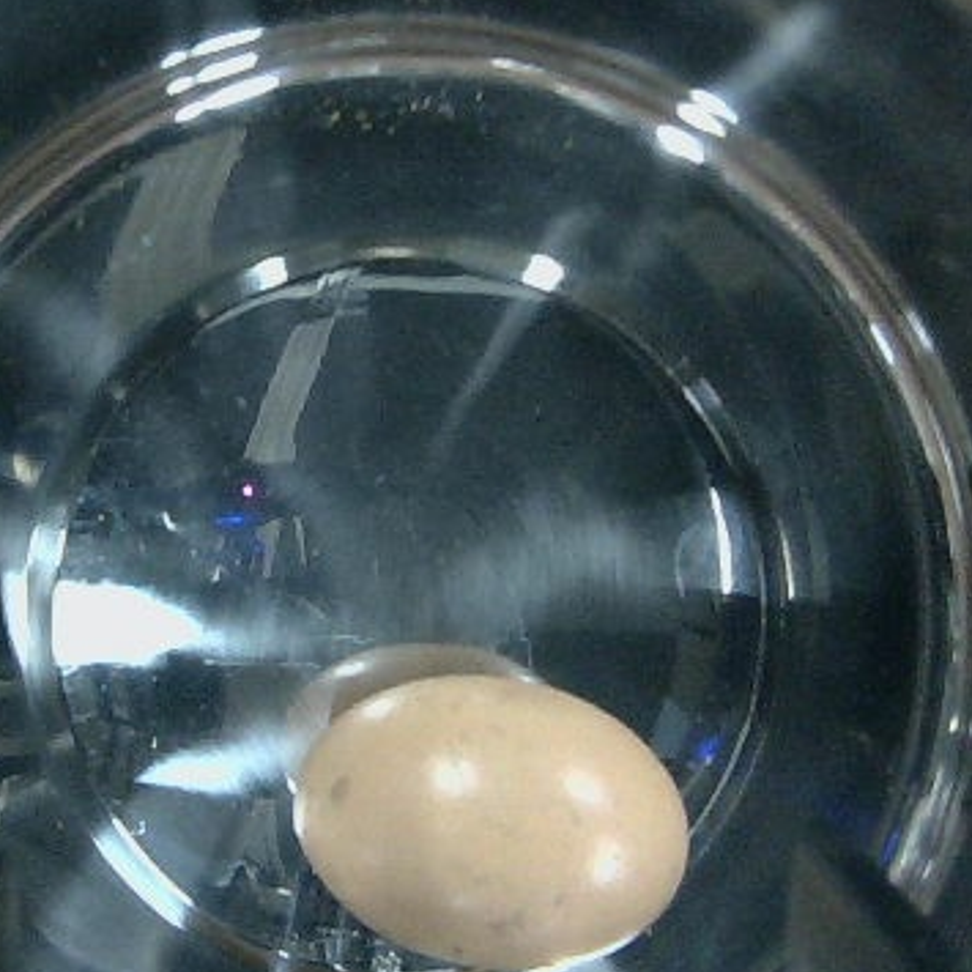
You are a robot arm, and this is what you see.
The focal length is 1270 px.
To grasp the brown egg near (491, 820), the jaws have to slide right.
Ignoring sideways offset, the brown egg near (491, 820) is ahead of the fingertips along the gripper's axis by 2 cm.
